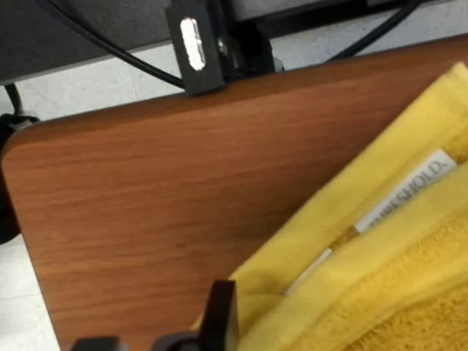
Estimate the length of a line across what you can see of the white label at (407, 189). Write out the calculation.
Actual span ≈ 4.0 cm
Edges: (358, 232), (448, 156)
Span in pixels = √((448 - 358)² + (232 - 156)²) = 118 px
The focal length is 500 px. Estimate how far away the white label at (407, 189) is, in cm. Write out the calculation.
Depth = focal length · actual span / span in pixels = 500 · 4.0 / 118 = 16.9 cm
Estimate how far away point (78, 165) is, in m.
0.21
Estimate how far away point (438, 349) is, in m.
0.19
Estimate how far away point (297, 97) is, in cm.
18.6
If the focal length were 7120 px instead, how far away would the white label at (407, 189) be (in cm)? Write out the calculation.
Depth = focal length · actual span / span in pixels = 7120 · 4.0 / 118 = 241.4 cm
